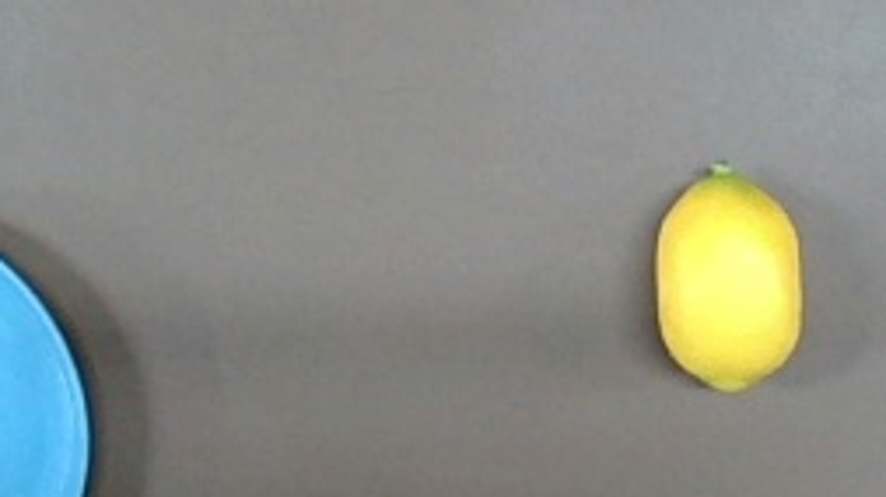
Is the width of the lemon at pixel (726, 253) greater than 100 millimeters?
Answer: No
Please say which way the lemon at pixel (726, 253) must be moved horizontally for it to be centred in this photo.
Answer: Left
